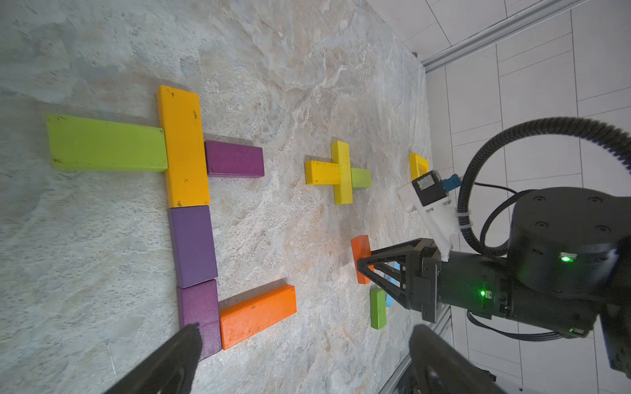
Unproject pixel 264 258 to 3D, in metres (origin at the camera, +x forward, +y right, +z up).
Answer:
(0.239, -0.045, -0.053)

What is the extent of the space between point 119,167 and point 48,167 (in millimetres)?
36

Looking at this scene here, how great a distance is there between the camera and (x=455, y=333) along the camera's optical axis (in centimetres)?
74.7

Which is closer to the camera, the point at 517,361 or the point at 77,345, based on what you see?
the point at 77,345

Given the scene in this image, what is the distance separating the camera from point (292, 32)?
286mm

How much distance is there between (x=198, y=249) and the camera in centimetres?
18.0

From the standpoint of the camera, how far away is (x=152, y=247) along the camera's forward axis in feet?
0.56

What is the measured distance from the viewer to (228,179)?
21.5cm

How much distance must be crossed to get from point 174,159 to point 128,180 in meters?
0.03

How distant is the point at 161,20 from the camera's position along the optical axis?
0.18 meters

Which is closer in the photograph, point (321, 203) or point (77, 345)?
point (77, 345)

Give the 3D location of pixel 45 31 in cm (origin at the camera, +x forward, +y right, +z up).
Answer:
(13.7, -16.2, 10.3)

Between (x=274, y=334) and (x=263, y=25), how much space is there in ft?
1.08

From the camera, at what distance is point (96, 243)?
14.8cm

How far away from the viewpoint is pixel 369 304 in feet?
1.24

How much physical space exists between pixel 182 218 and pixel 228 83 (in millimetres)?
135

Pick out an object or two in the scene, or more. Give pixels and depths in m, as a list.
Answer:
- yellow-orange block [182,146]: 0.175 m
- lime block [106,143]: 0.143 m

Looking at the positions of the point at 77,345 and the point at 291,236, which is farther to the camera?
the point at 291,236
